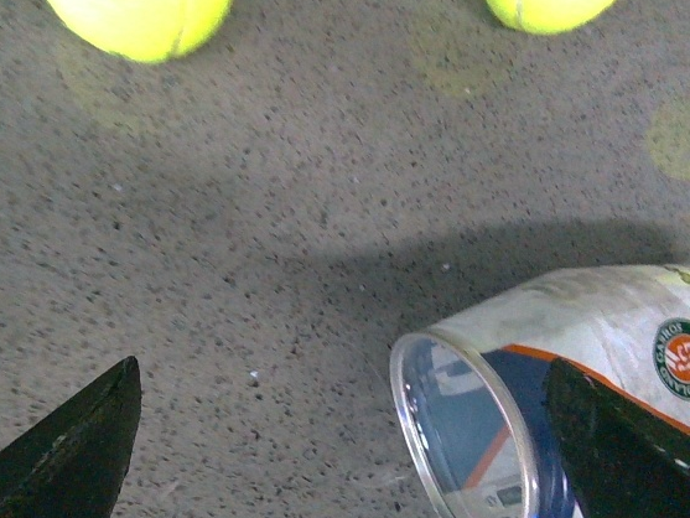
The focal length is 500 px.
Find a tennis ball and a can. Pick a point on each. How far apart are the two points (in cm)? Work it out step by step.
Tennis ball: at (138, 15), depth ≈ 15.7 cm
Can: at (550, 319), depth ≈ 17.6 cm
Offset in the image plane ≈ 17.3 cm
Depth offset = 17.6 - 15.7 = 1.9 cm
Total distance = √(offset in the image plane² + depth offset²) = √(17.3² + 1.9²) = 17.4 cm
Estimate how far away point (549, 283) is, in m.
0.197
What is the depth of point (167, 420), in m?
0.175
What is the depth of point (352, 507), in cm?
19.0
